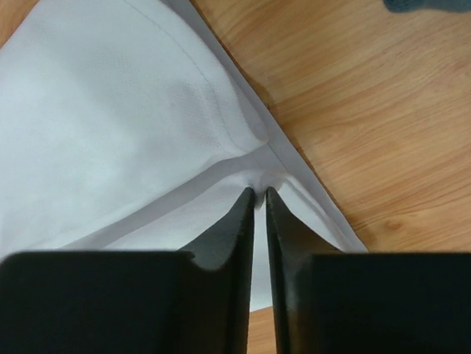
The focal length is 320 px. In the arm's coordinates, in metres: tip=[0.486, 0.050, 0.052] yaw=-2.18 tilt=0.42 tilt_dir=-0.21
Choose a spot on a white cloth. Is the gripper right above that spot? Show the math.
White cloth: at (136, 132)
Spot straight below the gripper: (266, 177)
Gap right in the image ≈ -0.068 m
Gap up in the image ≈ 0.019 m
Image right, in the arm's axes = (cos(yaw), sin(yaw)) = (cos(-2.18), sin(-2.18)) = (-0.572, -0.820)
Image up, in the arm's axes = (-sin(yaw), cos(yaw)) = (0.820, -0.572)
Move = gap right * image right + gap up * image up = -0.068 * (-0.572, -0.820) + 0.019 * (0.820, -0.572) = (0.054, 0.045) m
Target = tip + move = (0.486, 0.050) + (0.054, 0.045) = (0.540, 0.095) m
Distance to move = sqrt(0.054^2 + 0.045^2) = 0.070 m
Lined up (within 0.02 m)? 0.070 >= 0.02, so no
